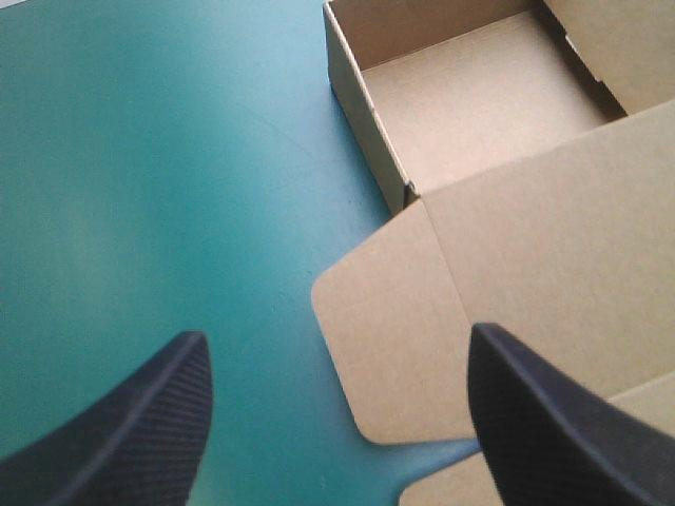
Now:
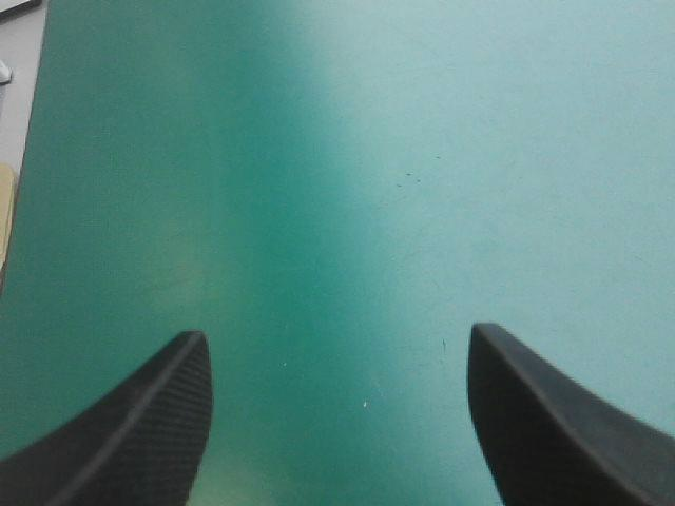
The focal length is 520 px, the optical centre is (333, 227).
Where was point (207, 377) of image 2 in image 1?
on the gripper
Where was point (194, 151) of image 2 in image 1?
[51, 293]
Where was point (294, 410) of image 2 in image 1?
out of view
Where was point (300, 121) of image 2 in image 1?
[164, 251]
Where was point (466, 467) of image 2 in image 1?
out of view
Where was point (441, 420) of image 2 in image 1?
out of view
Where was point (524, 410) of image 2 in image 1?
on the gripper
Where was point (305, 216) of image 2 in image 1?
hidden
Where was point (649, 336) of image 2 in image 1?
hidden
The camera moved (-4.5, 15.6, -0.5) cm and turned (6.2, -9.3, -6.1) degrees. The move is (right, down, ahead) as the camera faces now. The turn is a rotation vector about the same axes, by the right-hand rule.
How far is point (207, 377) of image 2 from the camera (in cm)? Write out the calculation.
In image 1: it moves with the camera, so can't triangulate
Depth by eye ≈ 11.6 cm
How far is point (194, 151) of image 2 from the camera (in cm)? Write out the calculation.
In image 1: (51, 293)
Lens distortion: small
With the camera's turn undone = (51, 293) rotated by (-6.2, 9.3, 6.1) degrees = (141, 320)
Shift in y = 320 − 151 = 169 px
Pixels from centre = 320 − 227 = 93 px
Depth = (focal length × move down − pixels from centre × move ahead) / shift = (520 × 15.6 − 93 × (-0.5)) / 169 = (8112 − (-46.5)) / 169 = 8158.5 / 169 = 48.3 cm
